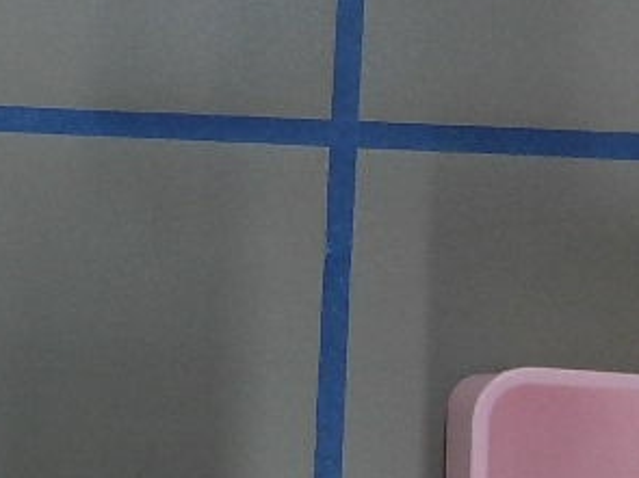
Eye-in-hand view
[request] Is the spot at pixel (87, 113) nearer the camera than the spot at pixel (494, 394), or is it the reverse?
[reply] The spot at pixel (494, 394) sits closer.
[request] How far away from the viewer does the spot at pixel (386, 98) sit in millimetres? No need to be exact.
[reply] The spot at pixel (386, 98) sits about 376 millimeters away.
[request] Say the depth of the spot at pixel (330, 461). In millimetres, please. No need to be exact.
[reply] The depth is 368 millimeters.
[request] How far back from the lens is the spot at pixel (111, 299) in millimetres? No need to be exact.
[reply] 370 millimeters or so.
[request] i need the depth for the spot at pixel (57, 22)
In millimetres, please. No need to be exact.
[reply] 375 millimeters or so.
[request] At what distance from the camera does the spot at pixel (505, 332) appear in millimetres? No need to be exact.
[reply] It's roughly 372 millimeters from the lens.
